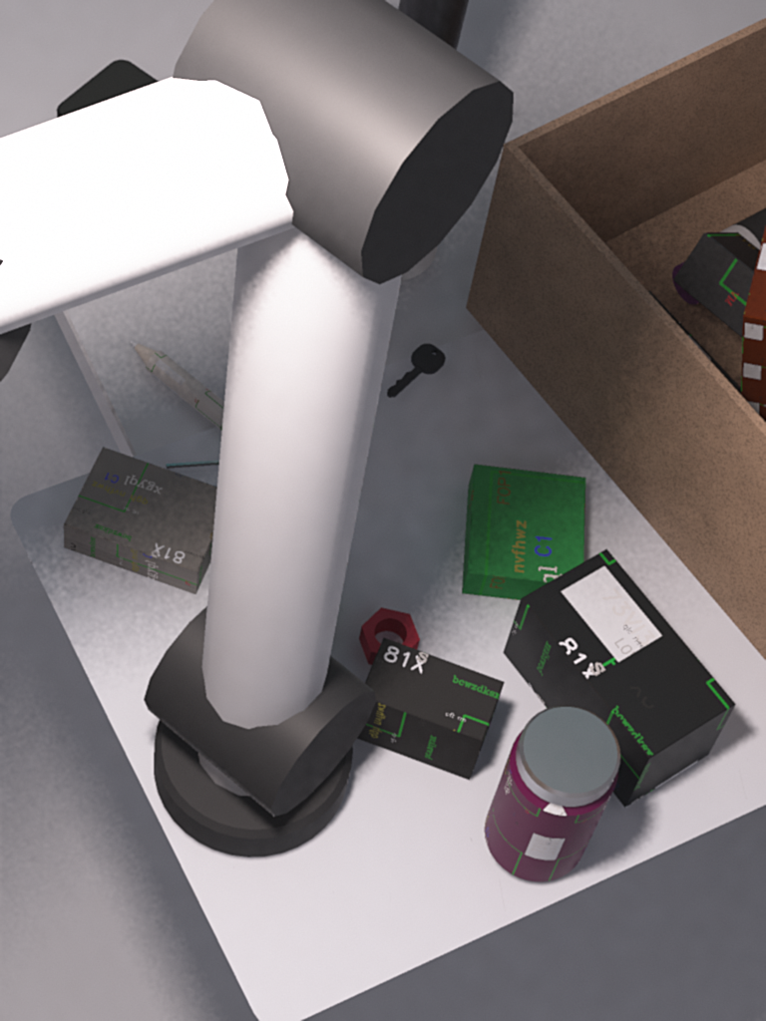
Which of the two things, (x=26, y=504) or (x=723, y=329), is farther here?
(x=723, y=329)

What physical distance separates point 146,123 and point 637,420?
65.2 cm

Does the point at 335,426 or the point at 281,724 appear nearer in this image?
the point at 335,426

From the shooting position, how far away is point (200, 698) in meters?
1.207

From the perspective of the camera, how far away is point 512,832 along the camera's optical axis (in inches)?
49.46

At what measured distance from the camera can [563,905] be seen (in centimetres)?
195.4

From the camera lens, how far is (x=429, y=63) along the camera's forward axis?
0.787 metres

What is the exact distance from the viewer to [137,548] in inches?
53.36

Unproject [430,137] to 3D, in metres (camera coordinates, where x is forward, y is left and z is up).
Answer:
(0.779, -0.017, 0.132)

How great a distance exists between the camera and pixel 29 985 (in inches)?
73.34

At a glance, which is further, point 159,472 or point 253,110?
point 159,472

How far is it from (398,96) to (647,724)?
1.942 feet

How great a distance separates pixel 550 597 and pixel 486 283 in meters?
0.259

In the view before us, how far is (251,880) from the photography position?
1.281 metres

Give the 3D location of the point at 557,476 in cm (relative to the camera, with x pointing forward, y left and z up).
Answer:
(141.9, -11.2, 2.2)

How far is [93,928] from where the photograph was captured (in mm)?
1895

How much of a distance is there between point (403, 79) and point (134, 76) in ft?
2.755
